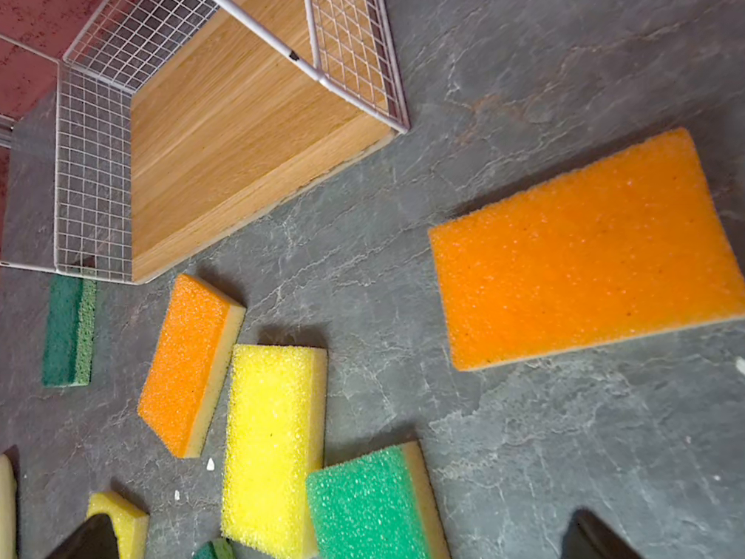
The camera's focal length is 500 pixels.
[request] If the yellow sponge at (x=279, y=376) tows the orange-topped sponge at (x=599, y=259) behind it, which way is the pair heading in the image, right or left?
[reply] Left.
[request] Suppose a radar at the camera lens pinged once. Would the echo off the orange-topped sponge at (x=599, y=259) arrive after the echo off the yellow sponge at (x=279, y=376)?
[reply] No.
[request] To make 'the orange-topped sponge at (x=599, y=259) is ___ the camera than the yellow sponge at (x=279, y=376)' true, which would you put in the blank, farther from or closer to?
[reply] Closer to.
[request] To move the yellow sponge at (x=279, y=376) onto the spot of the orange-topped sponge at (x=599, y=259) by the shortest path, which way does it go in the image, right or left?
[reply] Right.
